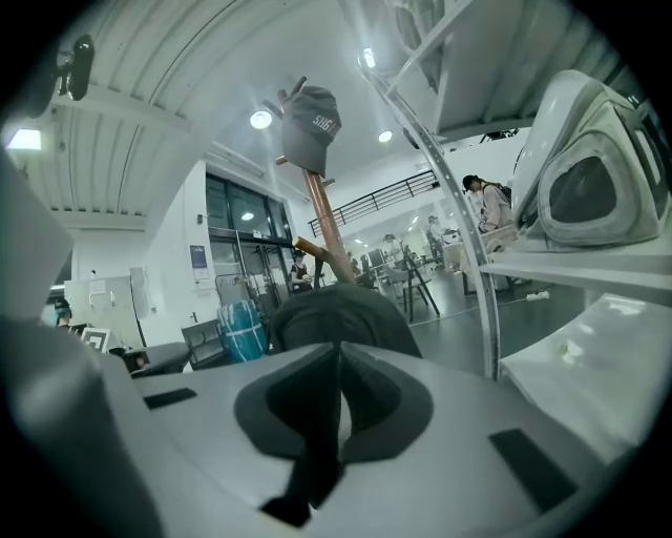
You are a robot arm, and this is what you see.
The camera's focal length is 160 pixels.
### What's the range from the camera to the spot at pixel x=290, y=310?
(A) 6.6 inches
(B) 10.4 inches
(B)

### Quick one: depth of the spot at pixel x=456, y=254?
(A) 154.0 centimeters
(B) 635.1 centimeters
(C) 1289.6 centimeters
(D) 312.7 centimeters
(A)

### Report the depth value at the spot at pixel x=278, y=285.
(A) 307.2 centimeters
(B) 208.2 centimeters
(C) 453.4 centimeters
(C)

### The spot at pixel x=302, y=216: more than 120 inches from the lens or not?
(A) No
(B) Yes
(B)

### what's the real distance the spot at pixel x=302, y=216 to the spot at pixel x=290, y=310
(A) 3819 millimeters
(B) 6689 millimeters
(B)

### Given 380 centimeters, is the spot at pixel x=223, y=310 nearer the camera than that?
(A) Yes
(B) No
(A)

